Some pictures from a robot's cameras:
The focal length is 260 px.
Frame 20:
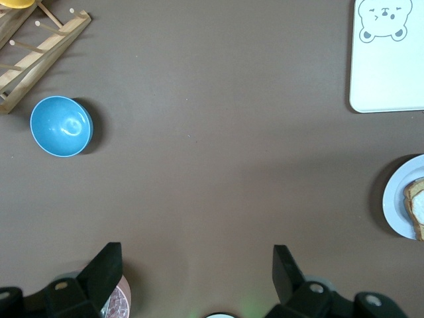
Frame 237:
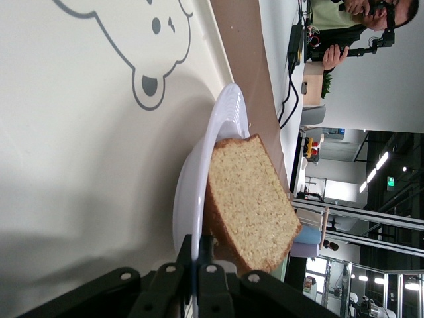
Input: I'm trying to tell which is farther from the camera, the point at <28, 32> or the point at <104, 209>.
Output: I'd go with the point at <104, 209>.
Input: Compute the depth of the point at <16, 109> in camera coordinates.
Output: I'd estimate 3.8 inches.
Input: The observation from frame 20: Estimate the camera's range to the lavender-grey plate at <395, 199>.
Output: About 24.3 inches from the camera.
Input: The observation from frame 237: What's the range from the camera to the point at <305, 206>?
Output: The depth is 44.7 inches.
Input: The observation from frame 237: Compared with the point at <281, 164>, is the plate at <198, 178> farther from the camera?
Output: No
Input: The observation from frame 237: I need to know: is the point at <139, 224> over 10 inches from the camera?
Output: No
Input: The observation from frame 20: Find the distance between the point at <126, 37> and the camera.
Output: It's 22.9 inches away.
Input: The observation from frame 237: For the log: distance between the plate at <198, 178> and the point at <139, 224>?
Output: Best guess: 2.3 inches.
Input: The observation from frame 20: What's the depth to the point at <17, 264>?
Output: 27.2 inches.
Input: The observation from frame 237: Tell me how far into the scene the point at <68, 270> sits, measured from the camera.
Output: That's 5.0 inches.
